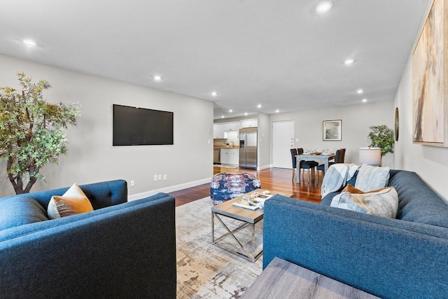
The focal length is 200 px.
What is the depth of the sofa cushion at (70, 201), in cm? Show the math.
Endpoints: (47, 212), (91, 203)
Actual size ≈ 30.9 cm
Apparent size = √((91 - 47)² + (212 - 203)²) = 45 px
Depth = focal length × actual size / apparent size = 200 × 30.9 / 45 = 137.3 cm
